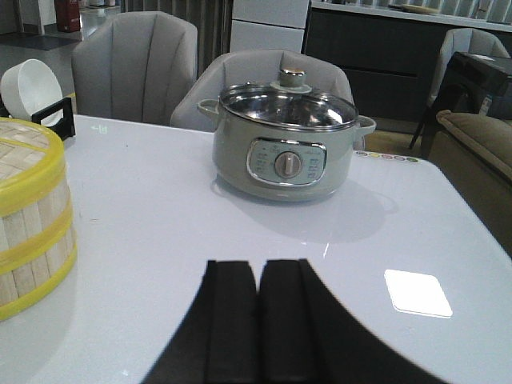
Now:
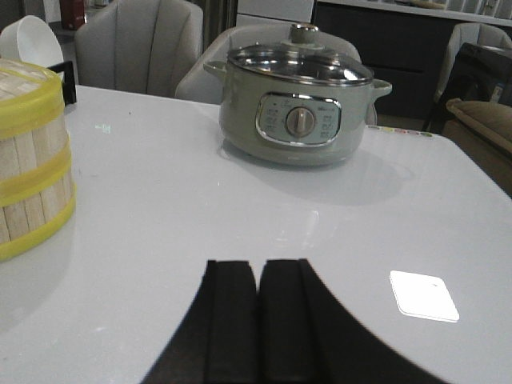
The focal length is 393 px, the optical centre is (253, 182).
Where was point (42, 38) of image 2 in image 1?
[41, 76]
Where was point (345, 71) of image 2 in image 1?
[331, 111]
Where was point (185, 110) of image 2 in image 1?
[180, 140]
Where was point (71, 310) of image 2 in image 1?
[76, 368]
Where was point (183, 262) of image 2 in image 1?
[178, 312]
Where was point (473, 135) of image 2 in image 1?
[462, 148]
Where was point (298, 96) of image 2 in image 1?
[285, 141]
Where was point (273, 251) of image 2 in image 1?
hidden
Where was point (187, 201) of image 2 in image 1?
[182, 245]
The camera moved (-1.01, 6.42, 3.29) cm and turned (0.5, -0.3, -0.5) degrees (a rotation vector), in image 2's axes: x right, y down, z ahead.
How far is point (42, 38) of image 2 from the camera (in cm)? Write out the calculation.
In image 1: (41, 76)
Lens distortion: small
Corrected for the turn = (41, 76) rotated by (-0.5, 0.3, 0.5) degrees = (45, 78)
Disparity in y = 78 − 38 = 40 px
Pixels from centre = 78 − 182 = -104 px
Depth = (focal length × move down − pixels from centre × move ahead) / disparity = (393 × 6.42 − (-104) × 3.29) / 40 = (2523.06 − (-342.16)) / 40 = 2865.22 / 40 = 71.6 cm
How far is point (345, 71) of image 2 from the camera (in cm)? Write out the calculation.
In image 1: (331, 111)
Lens distortion: small
Corrected for the turn = (331, 111) rotated by (-0.5, 0.3, 0.5) degrees = (334, 115)
Disparity in y = 115 − 71 = 44 px
Pixels from centre = 115 − 182 = -67 px
Depth = (focal length × move down − pixels from centre × move ahead) / disparity = (393 × 6.42 − (-67) × 3.29) / 44 = (2523.06 − (-220.43)) / 44 = 2743.49 / 44 = 62.4 cm
